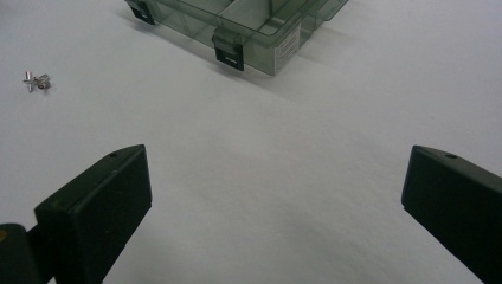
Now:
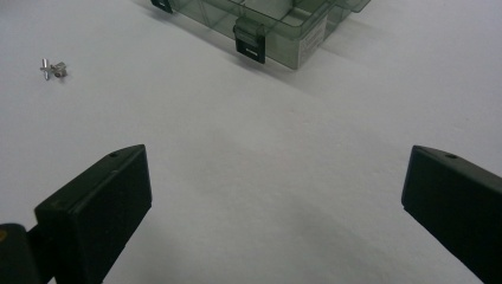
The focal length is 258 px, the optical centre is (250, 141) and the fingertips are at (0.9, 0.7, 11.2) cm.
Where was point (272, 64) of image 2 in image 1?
[251, 71]
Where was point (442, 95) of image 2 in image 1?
[409, 96]
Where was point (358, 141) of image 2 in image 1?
[333, 141]
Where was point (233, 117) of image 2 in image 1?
[215, 123]
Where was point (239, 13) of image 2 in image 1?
[217, 24]
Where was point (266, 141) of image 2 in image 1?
[247, 144]
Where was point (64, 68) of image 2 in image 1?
[48, 80]
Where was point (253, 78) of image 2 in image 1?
[234, 85]
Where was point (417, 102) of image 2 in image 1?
[387, 103]
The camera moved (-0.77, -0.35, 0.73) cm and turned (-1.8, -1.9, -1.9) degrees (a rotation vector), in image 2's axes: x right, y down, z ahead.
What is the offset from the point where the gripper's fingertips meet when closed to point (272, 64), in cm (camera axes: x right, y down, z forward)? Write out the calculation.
Match in image 1: (251, 71)
Lens distortion: small
Corrected for the turn = (251, 71) rotated by (1.8, 1.9, 1.9) degrees = (262, 62)
Shift in x = 262 - 272 = -10 px
Pixels from centre = 262 - 250 = 12 px
Depth = (focal length * move right - pixels from centre * move ahead) / shift = (258 * (-0.77) - 12 * 0.73) / (-10) = (-198.66 - 8.76) / (-10) = -207.42 / (-10) = 20.7 cm
Right of the camera = (x - centre x) * depth / focal length = (272 - 250) * 20.7 / 258 = 1.8 cm
Down from the camera = (y - centre y) * depth / focal length = (64 - 141) * 20.7 / 258 = -6.2 cm
From the fingertips = (right, down, depth) - fingertips = (1.8, -6.2, 20.7) - (0.9, 0.7, 11.2) = (0.9, -6.9, 9.5) cm
Between the fingers? no
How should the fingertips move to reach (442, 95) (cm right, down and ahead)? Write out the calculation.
Match in image 1: (409, 96)
Lens distortion: small
Corrected for the turn = (409, 96) rotated by (1.8, 1.9, 1.9) degrees = (424, 92)
Shift in x = 424 - 442 = -18 px
Pixels from centre = 424 - 250 = 174 px
Depth = (focal length * move right - pixels from centre * move ahead) / shift = (258 * (-0.77) - 174 * 0.73) / (-18) = (-198.66 - 127.02) / (-18) = -325.68 / (-18) = 18.1 cm
Right of the camera = (x - centre x) * depth / focal length = (442 - 250) * 18.1 / 258 = 13.5 cm
Down from the camera = (y - centre y) * depth / focal length = (95 - 141) * 18.1 / 258 = -3.2 cm
From the fingertips = (right, down, depth) - fingertips = (13.5, -3.2, 18.1) - (0.9, 0.7, 11.2) = (12.6, -3.9, 6.9) cm
Between the fingers? no
